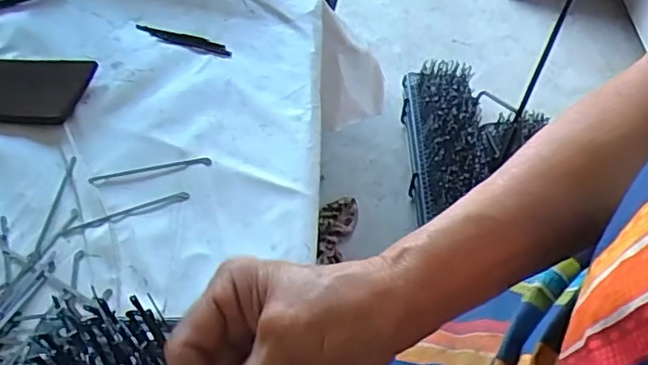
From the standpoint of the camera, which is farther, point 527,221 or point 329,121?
point 329,121

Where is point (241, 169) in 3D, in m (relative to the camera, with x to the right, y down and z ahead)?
(-0.078, -0.013, 0.550)

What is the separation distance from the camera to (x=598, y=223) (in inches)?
12.33

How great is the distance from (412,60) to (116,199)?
124.8 centimetres

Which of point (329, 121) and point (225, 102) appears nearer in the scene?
point (225, 102)

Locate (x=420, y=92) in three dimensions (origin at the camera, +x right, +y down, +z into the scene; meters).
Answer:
(0.217, -0.203, 1.306)

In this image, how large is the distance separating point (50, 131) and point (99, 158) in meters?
0.064

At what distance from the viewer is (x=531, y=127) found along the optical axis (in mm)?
1226

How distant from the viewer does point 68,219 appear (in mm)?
516

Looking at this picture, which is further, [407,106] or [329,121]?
[407,106]

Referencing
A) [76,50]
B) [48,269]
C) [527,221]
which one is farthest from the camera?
[76,50]

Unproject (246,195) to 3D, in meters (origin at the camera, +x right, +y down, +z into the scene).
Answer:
(-0.071, 0.011, 0.531)

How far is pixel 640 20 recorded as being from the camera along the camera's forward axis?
157.0 cm

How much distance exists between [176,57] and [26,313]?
32.1 cm

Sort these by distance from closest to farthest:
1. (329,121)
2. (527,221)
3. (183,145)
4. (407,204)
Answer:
1. (527,221)
2. (183,145)
3. (329,121)
4. (407,204)

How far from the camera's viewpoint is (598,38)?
60.15 inches

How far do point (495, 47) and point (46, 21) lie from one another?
1208mm

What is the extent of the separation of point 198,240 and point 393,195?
779 mm

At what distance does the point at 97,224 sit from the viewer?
511 millimetres

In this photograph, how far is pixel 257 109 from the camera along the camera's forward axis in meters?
0.604

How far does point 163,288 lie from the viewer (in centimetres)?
47.3

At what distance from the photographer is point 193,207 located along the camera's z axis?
1.722ft

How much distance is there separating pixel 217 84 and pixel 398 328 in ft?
1.395
